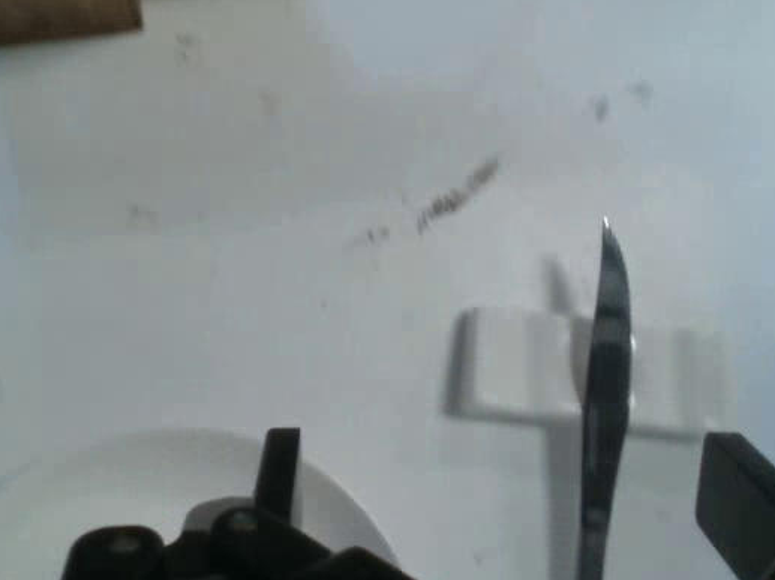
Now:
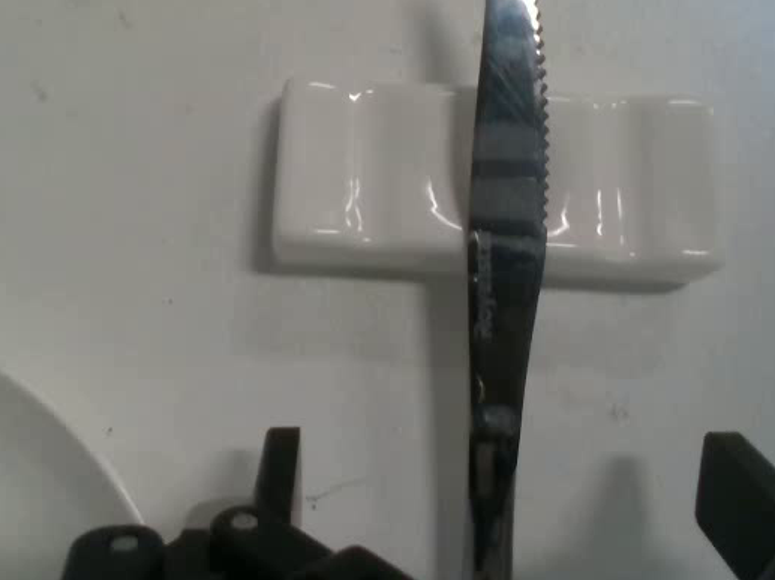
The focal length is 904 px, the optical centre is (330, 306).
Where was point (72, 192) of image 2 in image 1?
[341, 364]
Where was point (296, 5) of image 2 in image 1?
[474, 257]
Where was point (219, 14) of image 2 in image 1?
[429, 260]
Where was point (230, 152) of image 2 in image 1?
[433, 343]
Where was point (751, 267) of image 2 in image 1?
[744, 430]
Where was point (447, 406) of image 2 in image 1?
[562, 506]
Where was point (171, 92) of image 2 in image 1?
[400, 306]
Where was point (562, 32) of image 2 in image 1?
[633, 281]
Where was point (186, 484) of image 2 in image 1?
[406, 545]
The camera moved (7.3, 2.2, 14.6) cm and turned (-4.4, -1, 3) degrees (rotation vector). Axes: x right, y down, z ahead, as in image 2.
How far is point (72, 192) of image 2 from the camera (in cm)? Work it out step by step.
Same point in image 1: (341, 364)
Lens distortion: small
With the camera's turn undone = (341, 364) rotated by (4.4, 1, -3) degrees = (358, 293)
Disparity in x = 358 - 72 = 286 px
Pixels from centre = 358 - 330 = 28 px
Depth = (focal length * move right - pixels from centre * move ahead) / disparity = (904 * 7.3 - 28 * 14.6) / 286 = (6599.2 - 408.8) / 286 = 6190.4 / 286 = 21.6 cm
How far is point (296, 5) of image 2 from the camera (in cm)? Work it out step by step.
Same point in image 1: (474, 257)
Lens distortion: small
With the camera's turn undone = (474, 257) rotated by (4.4, 1, -3) degrees = (487, 179)
Disparity in x = 487 - 296 = 191 px
Pixels from centre = 487 - 330 = 157 px
Depth = (focal length * move right - pixels from centre * move ahead) / disparity = (904 * 7.3 - 157 * 14.6) / 191 = (6599.2 - 2292.2) / 191 = 4307 / 191 = 22.5 cm
